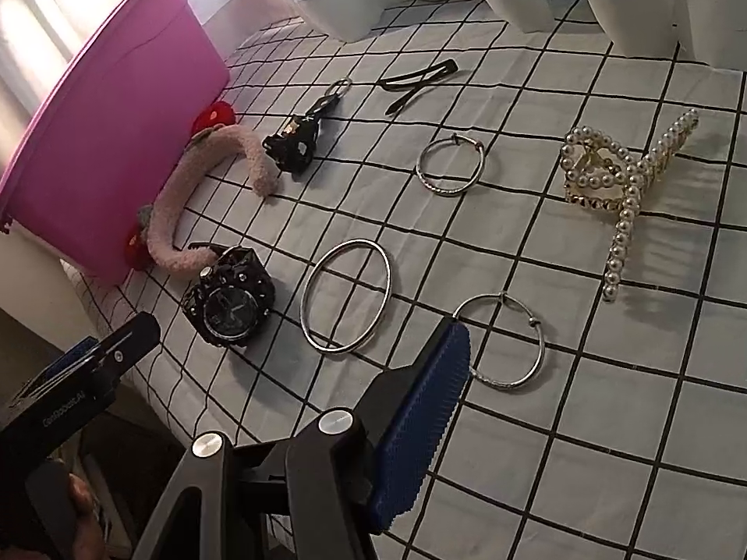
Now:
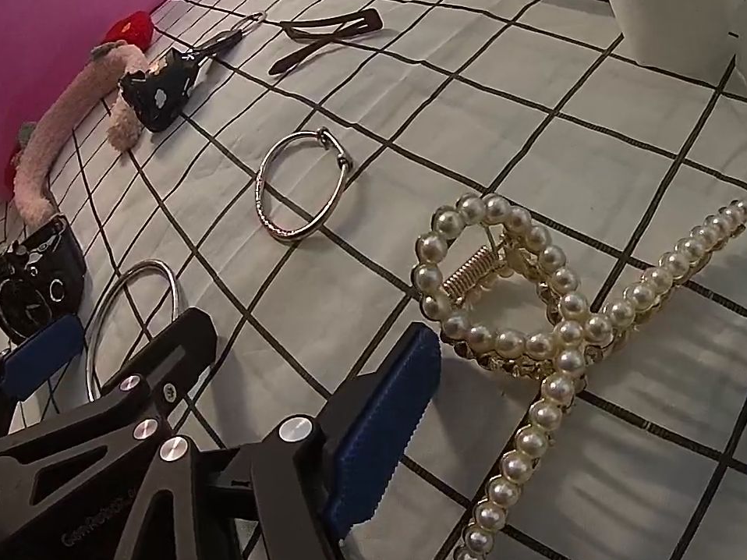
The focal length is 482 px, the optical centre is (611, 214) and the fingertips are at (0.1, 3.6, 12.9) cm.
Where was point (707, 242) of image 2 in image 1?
[680, 127]
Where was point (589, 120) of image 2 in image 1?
[608, 93]
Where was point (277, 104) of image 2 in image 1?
[406, 130]
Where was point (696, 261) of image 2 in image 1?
[675, 141]
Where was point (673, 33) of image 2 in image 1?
[641, 35]
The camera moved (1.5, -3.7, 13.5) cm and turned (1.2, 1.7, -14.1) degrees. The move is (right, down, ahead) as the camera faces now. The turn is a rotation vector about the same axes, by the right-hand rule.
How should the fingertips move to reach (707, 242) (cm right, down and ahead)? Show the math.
In image 1: (680, 127)
Lens distortion: small
Without the rotation = (680, 127) rotated by (-1.2, -1.7, 14.1) degrees = (683, 155)
Disparity in y = 155 - 242 = -87 px
Pixels from centre = 155 - 214 = -59 px
Depth = (focal length * move down - pixels from centre * move ahead) / disparity = (482 * (-3.7) - (-59) * 13.5) / (-87) = (-1783.4 - (-796.5)) / (-87) = -986.9 / (-87) = 11.3 cm
Right of the camera = (x - centre x) * depth / focal length = (707 - 611) * 11.3 / 482 = 2.3 cm
Down from the camera = (y - centre y) * depth / focal length = (242 - 214) * 11.3 / 482 = 0.7 cm
From the fingertips = (right, down, depth) - fingertips = (2.3, 0.7, 11.3) - (0.1, 3.6, 12.9) = (2.2, -2.9, -1.6) cm
Between the fingers? no
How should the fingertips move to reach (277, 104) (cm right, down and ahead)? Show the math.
In image 1: (406, 130)
Lens distortion: too large to triangulate
Depth by eye ≈ 17.4 cm
Right of the camera ≈ -15.0 cm
Down from the camera ≈ -4.9 cm
From the fingertips = (right, down, depth) - fingertips = (-15.0, -4.9, 17.4) - (0.1, 3.6, 12.9) = (-15.1, -8.5, 4.5) cm
Between the fingers? no
